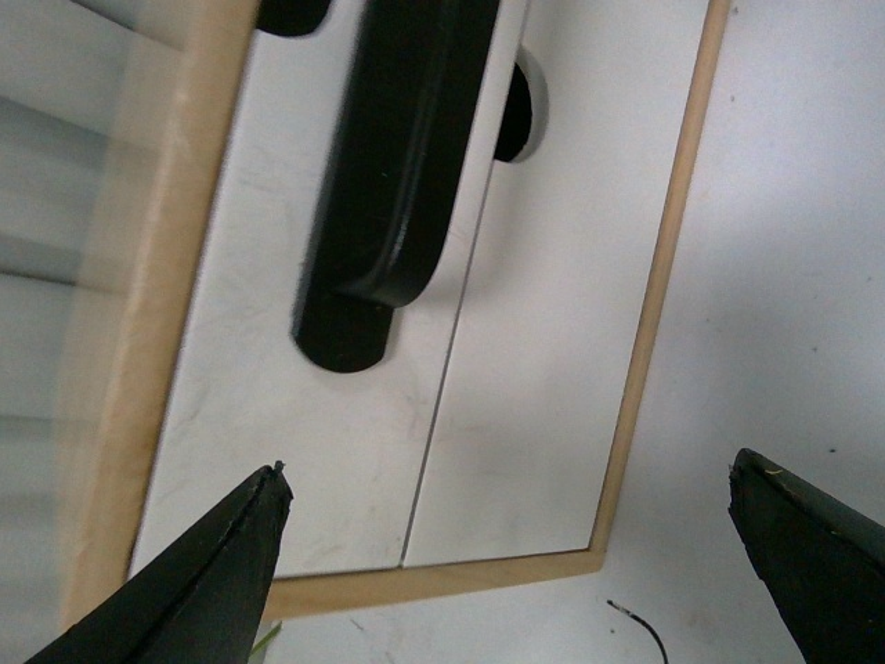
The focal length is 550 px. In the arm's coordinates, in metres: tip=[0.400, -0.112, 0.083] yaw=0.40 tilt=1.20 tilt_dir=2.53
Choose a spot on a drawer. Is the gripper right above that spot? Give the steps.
Drawer: at (311, 430)
Going straight down, the gripper lands at: (819, 511)
Offset right in the image ≈ -0.065 m
Offset up in the image ≈ 0.014 m
Image right, in the arm's axes = (cos(yaw), sin(yaw)) = (cos(0.40), sin(0.40)) = (0.921, 0.389)
Image up, in the arm's axes = (-sin(yaw), cos(yaw)) = (-0.389, 0.921)
Move = offset right * image right + offset up * image up = -0.065 * (0.921, 0.389) + 0.014 * (-0.389, 0.921) = (-0.065, -0.012) m
Goal = tip + move = (0.400, -0.112) + (-0.065, -0.012) = (0.335, -0.124) m
Length of the move = sqrt((-0.065)^2 + (-0.012)^2) = 0.066 m
Lined up (within 0.02 m)? 0.066 >= 0.02, so no
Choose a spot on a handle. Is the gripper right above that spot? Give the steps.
Handle: at (394, 166)
Going straight down, the gripper lands at: (819, 511)
Offset right in the image ≈ -0.015 m
Offset up in the image ≈ 0.067 m
Image right, in the arm's axes = (cos(yaw), sin(yaw)) = (cos(0.40), sin(0.40)) = (0.921, 0.389)
Image up, in the arm's axes = (-sin(yaw), cos(yaw)) = (-0.389, 0.921)
Move = offset right * image right + offset up * image up = -0.015 * (0.921, 0.389) + 0.067 * (-0.389, 0.921) = (-0.040, 0.056) m
Goal = tip + move = (0.400, -0.112) + (-0.040, 0.056) = (0.360, -0.056) m
Length of the move = sqrt((-0.040)^2 + 0.056^2) = 0.069 m
Lined up (within 0.02 m)? 0.069 >= 0.02, so no
